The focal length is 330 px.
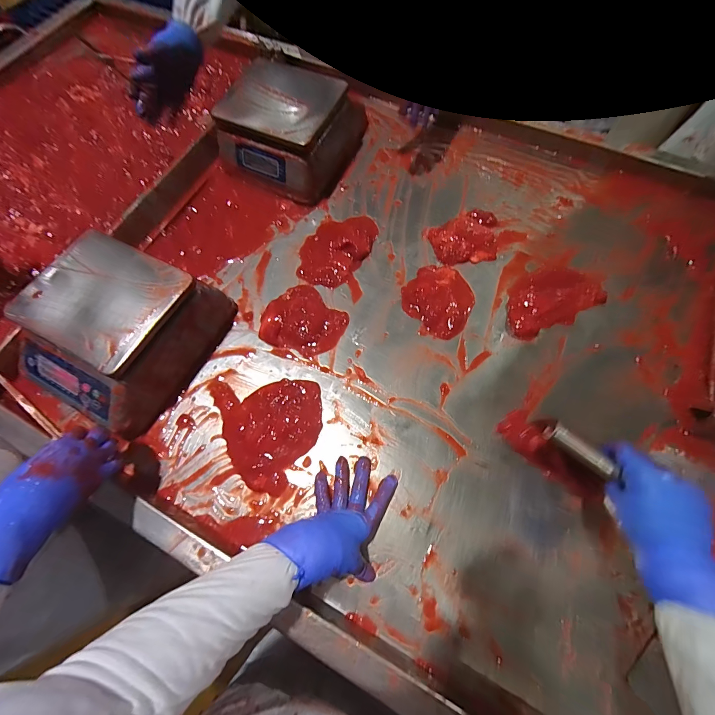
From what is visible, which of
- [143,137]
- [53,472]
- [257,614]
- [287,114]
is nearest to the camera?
[257,614]

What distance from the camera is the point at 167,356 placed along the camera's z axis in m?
0.517

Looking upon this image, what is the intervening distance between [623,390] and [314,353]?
0.534 metres

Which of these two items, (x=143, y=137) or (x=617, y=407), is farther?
(x=143, y=137)

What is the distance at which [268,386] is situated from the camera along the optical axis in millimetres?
567

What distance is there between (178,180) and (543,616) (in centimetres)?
99.4

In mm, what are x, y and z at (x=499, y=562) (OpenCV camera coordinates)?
(199, 289, 466)

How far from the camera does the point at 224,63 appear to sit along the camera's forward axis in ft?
2.916

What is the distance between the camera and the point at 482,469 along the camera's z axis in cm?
51.3

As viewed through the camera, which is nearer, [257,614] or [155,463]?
[257,614]

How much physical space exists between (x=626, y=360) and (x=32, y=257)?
115.6cm

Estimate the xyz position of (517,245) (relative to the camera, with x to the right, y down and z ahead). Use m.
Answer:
(0.317, -0.222, 0.658)

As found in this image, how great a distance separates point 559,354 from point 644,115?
1261 millimetres

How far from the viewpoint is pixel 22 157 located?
773 millimetres

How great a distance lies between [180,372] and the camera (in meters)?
0.552

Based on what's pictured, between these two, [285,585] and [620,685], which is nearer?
[285,585]

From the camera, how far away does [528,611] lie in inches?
17.49

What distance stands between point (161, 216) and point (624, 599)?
3.328 ft

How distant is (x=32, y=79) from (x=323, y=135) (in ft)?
2.917

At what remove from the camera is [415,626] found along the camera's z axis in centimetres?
43.6

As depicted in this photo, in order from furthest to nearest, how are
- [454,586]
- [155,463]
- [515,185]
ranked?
[515,185], [155,463], [454,586]

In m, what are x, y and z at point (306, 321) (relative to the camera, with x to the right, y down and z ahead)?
(-0.093, -0.066, 0.605)

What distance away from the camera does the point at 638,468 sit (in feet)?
1.187
